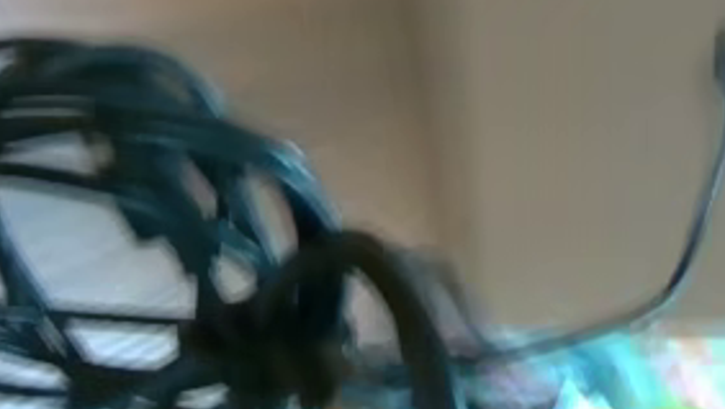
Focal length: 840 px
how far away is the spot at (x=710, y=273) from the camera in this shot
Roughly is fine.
84 cm
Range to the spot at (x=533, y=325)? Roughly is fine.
95 cm
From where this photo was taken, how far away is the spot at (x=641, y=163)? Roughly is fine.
84 cm
